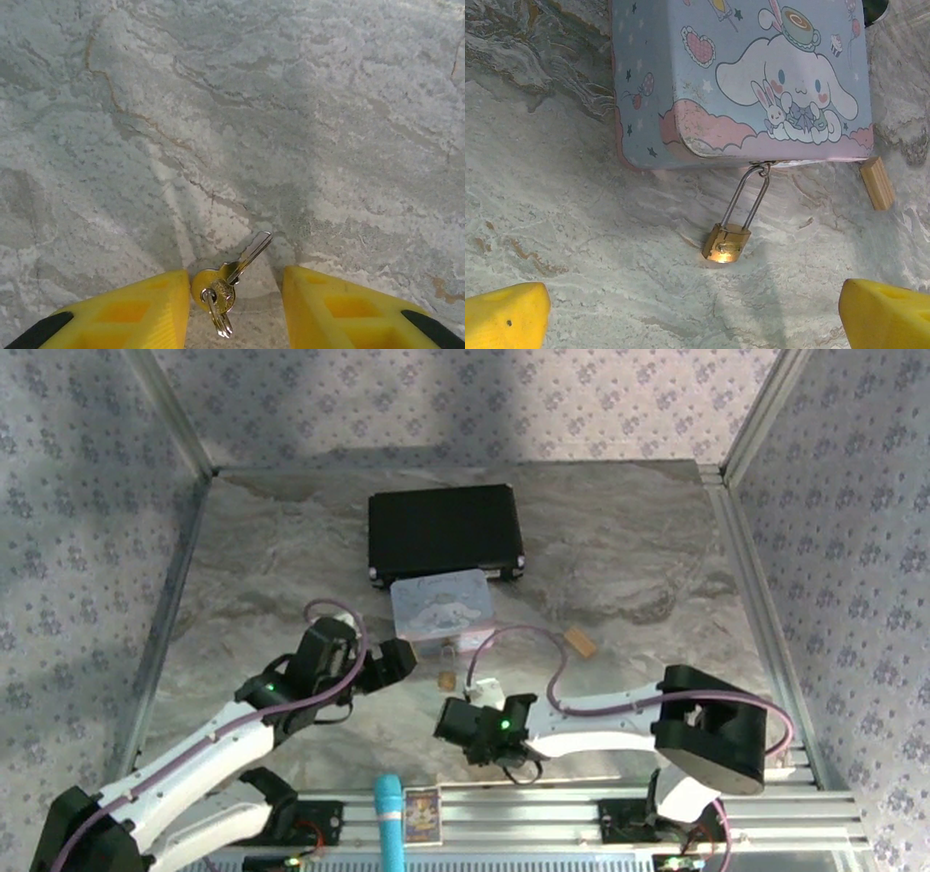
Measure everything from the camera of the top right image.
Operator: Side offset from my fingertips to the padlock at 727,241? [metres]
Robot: It's 0.024 metres right.
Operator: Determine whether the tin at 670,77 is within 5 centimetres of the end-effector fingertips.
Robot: No.
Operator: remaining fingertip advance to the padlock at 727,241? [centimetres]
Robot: Approximately 10.3 centimetres.
